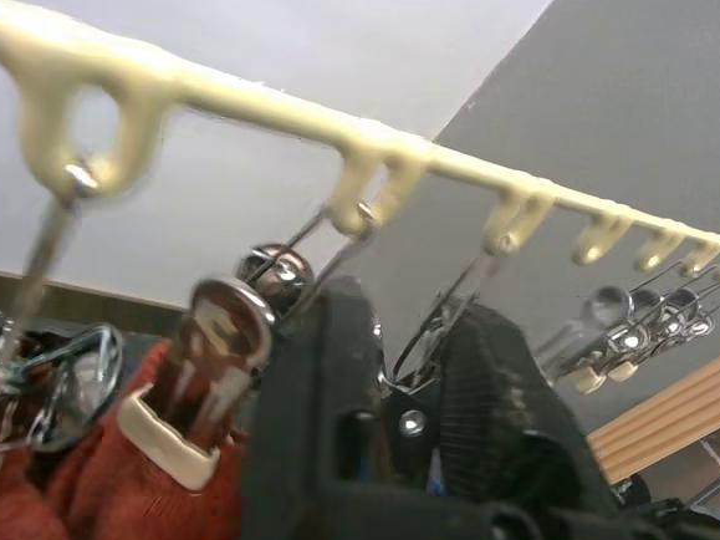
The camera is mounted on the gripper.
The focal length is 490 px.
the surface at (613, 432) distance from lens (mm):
455
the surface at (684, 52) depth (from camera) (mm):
552
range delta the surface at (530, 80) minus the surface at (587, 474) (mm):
661
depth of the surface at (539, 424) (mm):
66
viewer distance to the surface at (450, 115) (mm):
913
